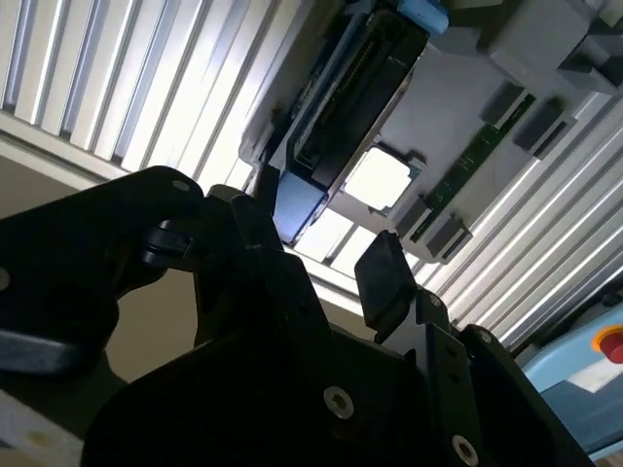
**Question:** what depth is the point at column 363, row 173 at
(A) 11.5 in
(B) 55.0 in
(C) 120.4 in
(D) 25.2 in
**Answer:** (A)

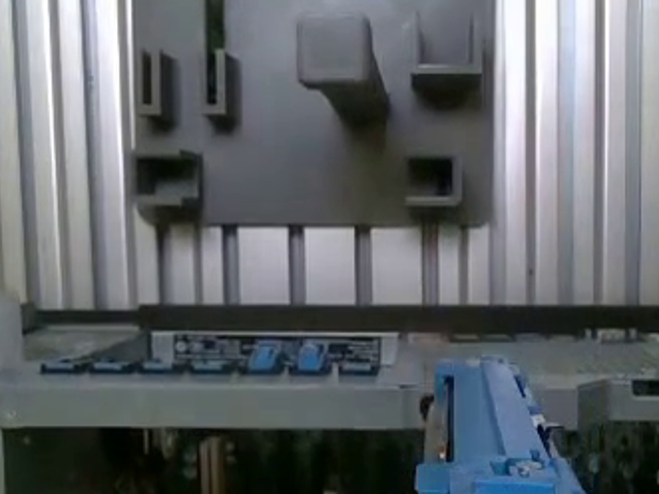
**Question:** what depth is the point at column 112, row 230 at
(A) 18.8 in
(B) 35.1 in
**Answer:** (A)

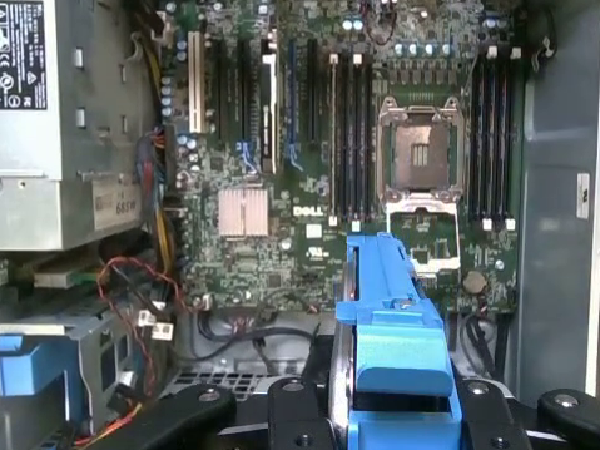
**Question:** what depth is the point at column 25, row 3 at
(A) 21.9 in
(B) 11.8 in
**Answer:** (B)

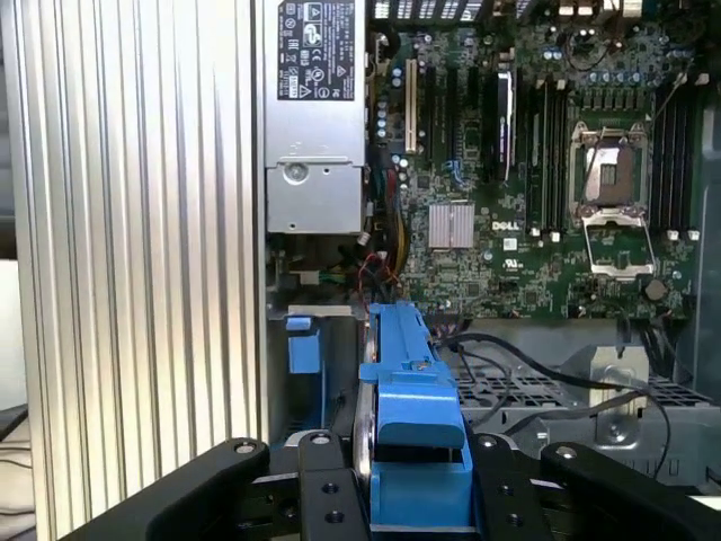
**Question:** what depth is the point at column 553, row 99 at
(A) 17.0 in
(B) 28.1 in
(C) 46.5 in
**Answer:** (A)

